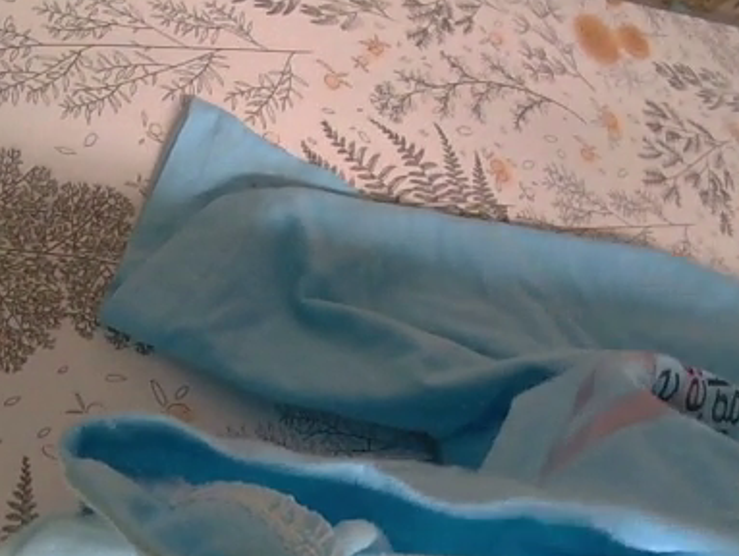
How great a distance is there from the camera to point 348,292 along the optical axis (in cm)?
33.1

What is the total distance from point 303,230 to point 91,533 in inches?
6.05

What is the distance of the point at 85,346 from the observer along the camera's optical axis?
0.271m

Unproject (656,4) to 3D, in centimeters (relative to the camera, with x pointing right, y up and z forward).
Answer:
(22.5, 21.4, 64.8)

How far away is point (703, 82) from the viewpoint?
1.955ft

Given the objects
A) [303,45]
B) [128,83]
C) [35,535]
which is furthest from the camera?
[303,45]

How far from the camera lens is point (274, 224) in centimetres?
32.0

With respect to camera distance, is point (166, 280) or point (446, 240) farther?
point (446, 240)

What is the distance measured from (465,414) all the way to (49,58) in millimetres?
232

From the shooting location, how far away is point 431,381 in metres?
0.316

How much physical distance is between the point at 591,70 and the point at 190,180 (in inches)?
12.24

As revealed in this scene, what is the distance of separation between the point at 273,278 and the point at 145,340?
0.060 metres

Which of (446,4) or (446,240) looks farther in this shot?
(446,4)

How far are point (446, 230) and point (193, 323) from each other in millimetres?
143

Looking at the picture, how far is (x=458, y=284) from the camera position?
0.371 metres

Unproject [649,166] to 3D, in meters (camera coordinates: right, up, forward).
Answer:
(0.178, 0.070, 0.516)

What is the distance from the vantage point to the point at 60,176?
0.960 feet

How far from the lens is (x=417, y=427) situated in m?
0.323

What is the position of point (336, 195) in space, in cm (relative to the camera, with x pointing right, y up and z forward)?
(-1.6, 3.7, 34.8)

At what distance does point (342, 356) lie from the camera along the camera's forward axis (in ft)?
1.026

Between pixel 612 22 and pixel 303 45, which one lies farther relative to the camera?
pixel 612 22

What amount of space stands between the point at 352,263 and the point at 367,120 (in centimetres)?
9.4

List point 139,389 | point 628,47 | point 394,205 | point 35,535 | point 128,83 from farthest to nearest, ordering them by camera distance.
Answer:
point 628,47
point 394,205
point 128,83
point 139,389
point 35,535
